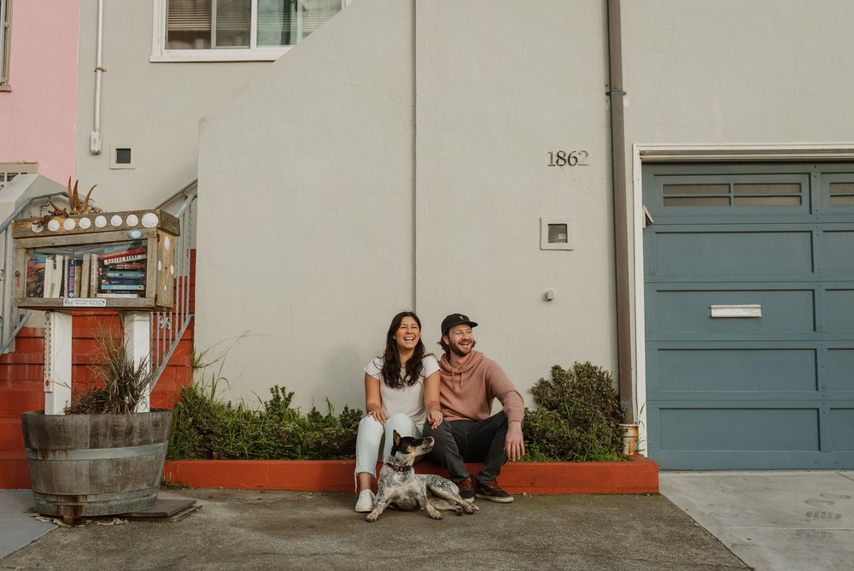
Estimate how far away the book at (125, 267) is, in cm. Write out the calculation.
Edge pixels: (101, 268), (145, 264)
True size ~ 27.1 cm
Size in the image = sqrt((145 - 101)**2 + (268 - 264)**2) = 44 px
Focal length ~ 770 px
Distance = focal length * true size / size in the image = 770 * 27.1 / 44 = 474.2 cm
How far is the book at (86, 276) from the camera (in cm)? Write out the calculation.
Edge pixels: (87, 254), (84, 297)
True size ~ 26.8 cm
Size in the image = sqrt((87 - 84)**2 + (297 - 254)**2) = 43 px
Distance = focal length * true size / size in the image = 770 * 26.8 / 43 = 479.9 cm
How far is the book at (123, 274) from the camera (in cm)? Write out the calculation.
Edge pixels: (100, 274), (145, 275)
True size ~ 27.4 cm
Size in the image = sqrt((145 - 100)**2 + (275 - 274)**2) = 45 px
Distance = focal length * true size / size in the image = 770 * 27.4 / 45 = 468.8 cm
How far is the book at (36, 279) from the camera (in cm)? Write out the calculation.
Edge pixels: (36, 255), (33, 298)
True size ~ 26.2 cm
Size in the image = sqrt((36 - 33)**2 + (298 - 255)**2) = 43 px
Distance = focal length * true size / size in the image = 770 * 26.2 / 43 = 469.2 cm
